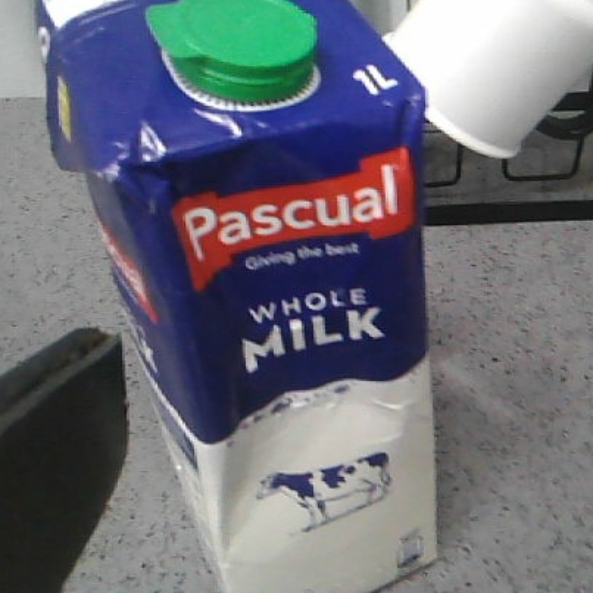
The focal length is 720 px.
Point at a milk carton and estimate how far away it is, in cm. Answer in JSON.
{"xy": [237, 121], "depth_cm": 14.4}
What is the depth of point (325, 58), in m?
0.160
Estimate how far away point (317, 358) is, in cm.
18.3
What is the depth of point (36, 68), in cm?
57.7
